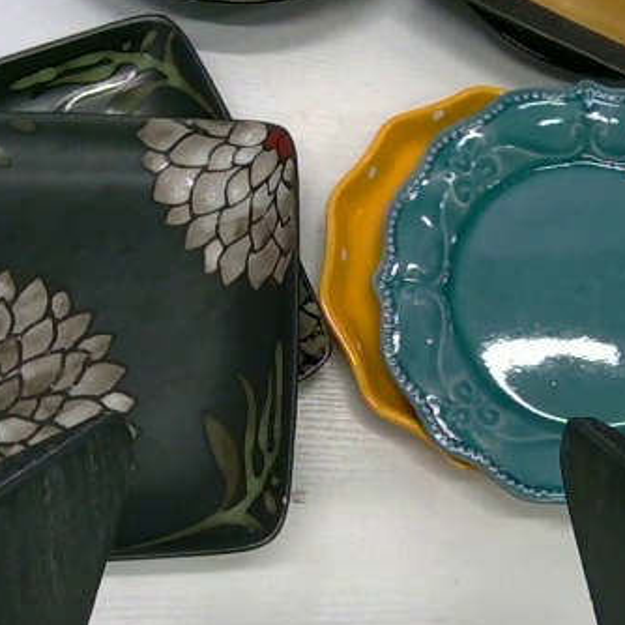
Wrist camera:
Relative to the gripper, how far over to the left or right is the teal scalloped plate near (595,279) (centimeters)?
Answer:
11.1 cm to the right.
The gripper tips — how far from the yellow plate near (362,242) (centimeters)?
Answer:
21.2 cm.
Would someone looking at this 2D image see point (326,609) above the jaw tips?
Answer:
No.
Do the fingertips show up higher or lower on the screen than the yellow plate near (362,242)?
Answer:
Lower.
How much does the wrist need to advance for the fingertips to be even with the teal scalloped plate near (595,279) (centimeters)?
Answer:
16.4 cm.
